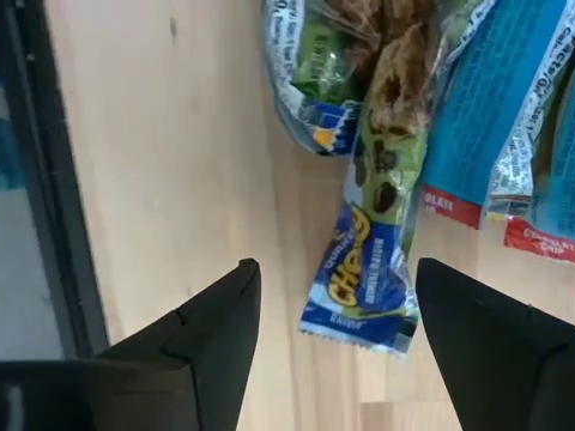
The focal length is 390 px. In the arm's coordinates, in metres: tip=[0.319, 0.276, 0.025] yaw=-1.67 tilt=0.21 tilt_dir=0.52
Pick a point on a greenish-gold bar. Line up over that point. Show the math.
Greenish-gold bar: pixel (373, 259)
Going straight down, the gripper lands at: (349, 273)
Offset right in the image ~ 0.006 m
Offset up in the image ~ 0.006 m
Image right, in the arm's axes = (cos(yaw), sin(yaw)) = (cos(-1.67), sin(-1.67)) = (-0.099, -0.995)
Image up, in the arm's axes = (-sin(yaw), cos(yaw)) = (0.995, -0.099)
Move = offset right * image right + offset up * image up = 0.006 * (-0.099, -0.995) + 0.006 * (0.995, -0.099) = (0.005, -0.007) m
Goal = tip + move = (0.319, 0.276) + (0.005, -0.007) = (0.324, 0.269) m
Distance to move = sqrt(0.005**2 + (-0.007)**2) = 0.009 m
Already lined up (within 0.02 m)? 0.009 < 0.02, so yes
